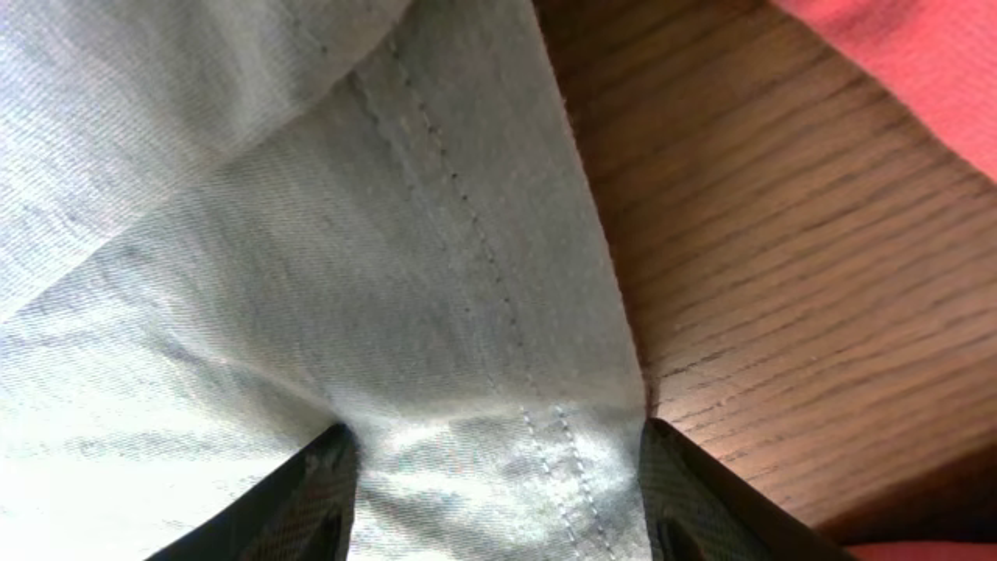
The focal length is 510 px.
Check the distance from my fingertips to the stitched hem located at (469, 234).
4.6 centimetres
